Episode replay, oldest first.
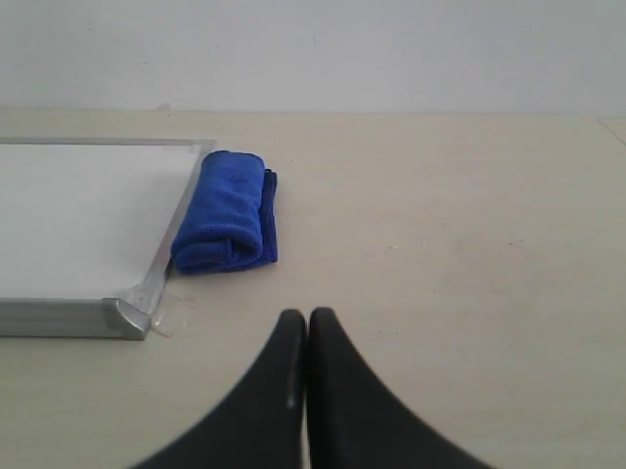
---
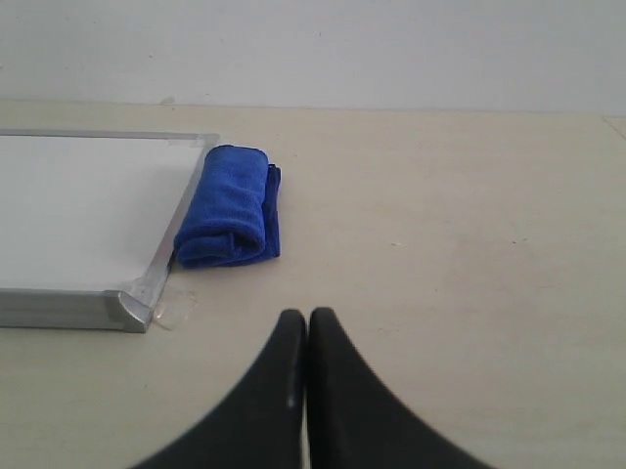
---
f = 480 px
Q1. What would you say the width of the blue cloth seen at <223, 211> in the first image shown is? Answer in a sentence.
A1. A grasp on the blue cloth seen at <223, 211> in the first image shown requires a jaw opening of about 8.0cm.

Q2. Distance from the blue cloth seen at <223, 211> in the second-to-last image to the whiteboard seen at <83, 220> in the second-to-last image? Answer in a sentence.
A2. The whiteboard seen at <83, 220> in the second-to-last image and the blue cloth seen at <223, 211> in the second-to-last image are 14.9cm apart.

